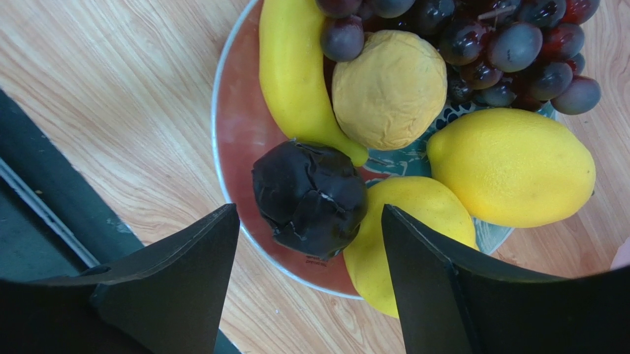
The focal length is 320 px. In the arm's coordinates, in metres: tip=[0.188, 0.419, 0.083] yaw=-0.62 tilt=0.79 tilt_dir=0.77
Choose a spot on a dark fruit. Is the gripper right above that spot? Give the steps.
Dark fruit: pixel (309, 195)
Going straight down, the gripper lands at: (309, 212)
Error right in the image: about -0.001 m
Error up in the image: about 0.009 m
Image right, in the arm's axes = (cos(yaw), sin(yaw)) = (cos(-0.62), sin(-0.62)) = (0.814, -0.581)
Image up, in the arm's axes = (-sin(yaw), cos(yaw)) = (0.581, 0.814)
Move = error right * image right + error up * image up = -0.001 * (0.814, -0.581) + 0.009 * (0.581, 0.814) = (0.004, 0.008) m
Goal = tip + move = (0.188, 0.419) + (0.004, 0.008) = (0.192, 0.427) m
Length of the move = sqrt(0.004^2 + 0.008^2) = 0.009 m
Lined up (within 0.02 m)? 0.009 < 0.02, so yes
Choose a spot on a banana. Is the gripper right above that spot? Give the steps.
Banana: pixel (292, 73)
Going straight down, the gripper lands at: (309, 212)
Error right in the image: about -0.006 m
Error up in the image: about 0.065 m
Image right, in the arm's axes = (cos(yaw), sin(yaw)) = (cos(-0.62), sin(-0.62)) = (0.814, -0.581)
Image up, in the arm's axes = (-sin(yaw), cos(yaw)) = (0.581, 0.814)
Move = error right * image right + error up * image up = -0.006 * (0.814, -0.581) + 0.065 * (0.581, 0.814) = (0.033, 0.056) m
Goal = tip + move = (0.188, 0.419) + (0.033, 0.056) = (0.221, 0.475) m
Length of the move = sqrt(0.033^2 + 0.056^2) = 0.065 m
Lined up (within 0.02 m)? 0.065 >= 0.02, so no
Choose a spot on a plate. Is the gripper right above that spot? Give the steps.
Plate: pixel (240, 132)
Going straight down, the gripper lands at: (309, 212)
Error right in the image: about -0.032 m
Error up in the image: about 0.038 m
Image right, in the arm's axes = (cos(yaw), sin(yaw)) = (cos(-0.62), sin(-0.62)) = (0.814, -0.581)
Image up, in the arm's axes = (-sin(yaw), cos(yaw)) = (0.581, 0.814)
Move = error right * image right + error up * image up = -0.032 * (0.814, -0.581) + 0.038 * (0.581, 0.814) = (-0.004, 0.050) m
Goal = tip + move = (0.188, 0.419) + (-0.004, 0.050) = (0.184, 0.469) m
Length of the move = sqrt((-0.004)^2 + 0.050^2) = 0.050 m
Lined up (within 0.02 m)? 0.050 >= 0.02, so no
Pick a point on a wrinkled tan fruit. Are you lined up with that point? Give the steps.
Wrinkled tan fruit: pixel (388, 88)
Going straight down, the gripper lands at: (309, 212)
Error right in the image: about 0.036 m
Error up in the image: about 0.056 m
Image right, in the arm's axes = (cos(yaw), sin(yaw)) = (cos(-0.62), sin(-0.62)) = (0.814, -0.581)
Image up, in the arm's axes = (-sin(yaw), cos(yaw)) = (0.581, 0.814)
Move = error right * image right + error up * image up = 0.036 * (0.814, -0.581) + 0.056 * (0.581, 0.814) = (0.062, 0.025) m
Goal = tip + move = (0.188, 0.419) + (0.062, 0.025) = (0.250, 0.444) m
Length of the move = sqrt(0.062^2 + 0.025^2) = 0.067 m
Lined up (within 0.02 m)? 0.067 >= 0.02, so no
